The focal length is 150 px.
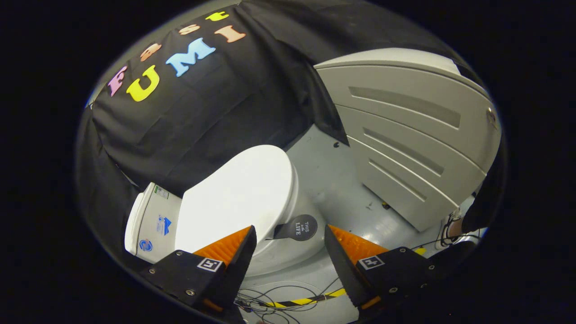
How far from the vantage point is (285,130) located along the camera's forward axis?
1.199 metres

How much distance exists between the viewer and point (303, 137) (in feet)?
3.731

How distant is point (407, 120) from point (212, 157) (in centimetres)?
116.0

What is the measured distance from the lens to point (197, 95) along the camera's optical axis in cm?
77.4

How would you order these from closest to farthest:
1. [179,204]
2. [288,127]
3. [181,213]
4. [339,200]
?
[181,213] < [179,204] < [339,200] < [288,127]

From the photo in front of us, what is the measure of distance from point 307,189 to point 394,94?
2.255ft

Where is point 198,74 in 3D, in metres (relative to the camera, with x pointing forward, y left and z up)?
(0.689, 0.688, 0.791)

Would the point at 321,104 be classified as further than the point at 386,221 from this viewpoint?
Yes

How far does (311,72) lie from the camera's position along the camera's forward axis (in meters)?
0.814

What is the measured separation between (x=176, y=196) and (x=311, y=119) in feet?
3.929

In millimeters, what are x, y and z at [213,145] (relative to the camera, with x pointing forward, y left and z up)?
(987, 586, 194)

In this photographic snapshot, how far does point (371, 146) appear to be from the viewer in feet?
1.108

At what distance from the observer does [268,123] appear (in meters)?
1.107

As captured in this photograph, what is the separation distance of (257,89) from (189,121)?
570mm

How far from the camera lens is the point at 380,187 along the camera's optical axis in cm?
44.8

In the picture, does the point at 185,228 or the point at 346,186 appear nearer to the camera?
the point at 185,228

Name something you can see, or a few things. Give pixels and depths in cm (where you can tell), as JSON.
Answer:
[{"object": "yellow-black striped tape", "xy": [311, 299]}, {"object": "large grey ribbed panel", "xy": [405, 139], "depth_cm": 20.8}, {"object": "white toilet", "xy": [288, 252]}]

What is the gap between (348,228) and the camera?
0.556m
